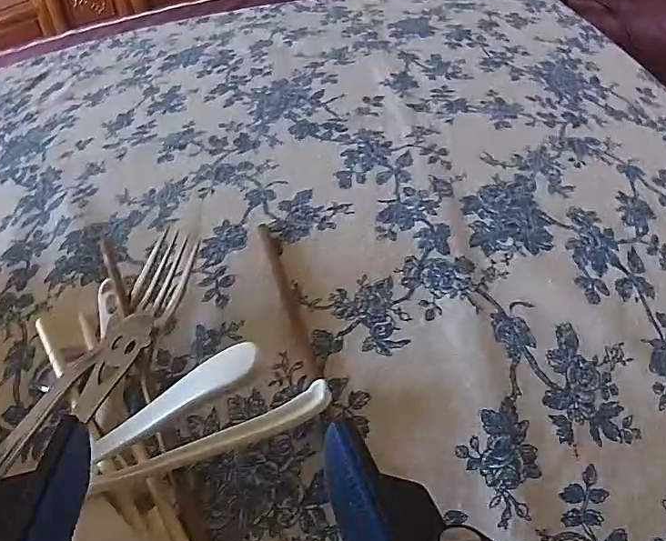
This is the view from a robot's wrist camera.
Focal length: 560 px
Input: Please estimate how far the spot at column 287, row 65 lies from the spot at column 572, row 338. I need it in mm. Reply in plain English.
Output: 355 mm
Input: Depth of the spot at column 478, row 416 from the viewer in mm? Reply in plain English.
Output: Its depth is about 202 mm.
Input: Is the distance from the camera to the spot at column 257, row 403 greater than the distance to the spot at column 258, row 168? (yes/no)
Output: No.
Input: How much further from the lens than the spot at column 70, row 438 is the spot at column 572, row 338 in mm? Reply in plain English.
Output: 124 mm behind.
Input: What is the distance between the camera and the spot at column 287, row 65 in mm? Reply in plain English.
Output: 474 mm.
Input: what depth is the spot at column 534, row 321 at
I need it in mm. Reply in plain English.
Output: Around 234 mm.
